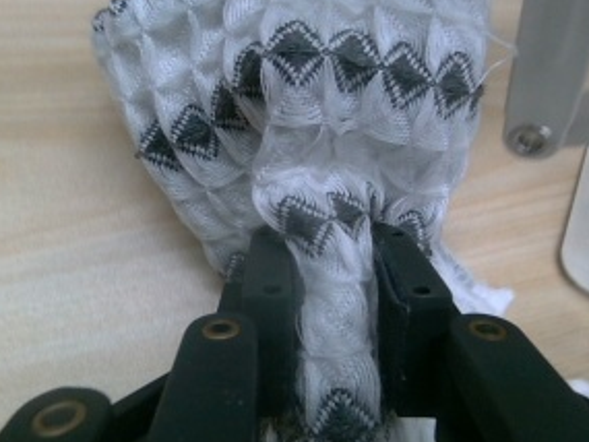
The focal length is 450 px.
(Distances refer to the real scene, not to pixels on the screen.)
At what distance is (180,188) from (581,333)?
128mm

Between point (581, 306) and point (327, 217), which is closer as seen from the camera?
point (327, 217)

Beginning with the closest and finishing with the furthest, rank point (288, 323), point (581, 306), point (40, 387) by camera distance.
point (288, 323) → point (40, 387) → point (581, 306)

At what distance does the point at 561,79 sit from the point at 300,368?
7.7 cm

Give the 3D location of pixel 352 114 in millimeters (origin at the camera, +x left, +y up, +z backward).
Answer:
(-10, 19, -81)

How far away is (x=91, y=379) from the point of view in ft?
0.343

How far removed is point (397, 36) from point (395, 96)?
1.0cm

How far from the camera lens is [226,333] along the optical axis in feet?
0.232

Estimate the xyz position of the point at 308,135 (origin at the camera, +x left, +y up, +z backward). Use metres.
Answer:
(-0.003, 0.015, -0.081)

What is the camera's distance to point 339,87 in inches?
3.09

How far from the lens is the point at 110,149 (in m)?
0.130

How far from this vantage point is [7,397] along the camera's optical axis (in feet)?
0.327

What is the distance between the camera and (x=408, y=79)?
80mm

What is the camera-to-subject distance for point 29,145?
0.410 ft

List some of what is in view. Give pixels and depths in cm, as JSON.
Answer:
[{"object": "cloth", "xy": [331, 116], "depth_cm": 8.1}]

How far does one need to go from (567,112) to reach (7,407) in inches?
5.50

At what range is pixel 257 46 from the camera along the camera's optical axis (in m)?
0.077

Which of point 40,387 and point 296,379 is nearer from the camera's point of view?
point 296,379
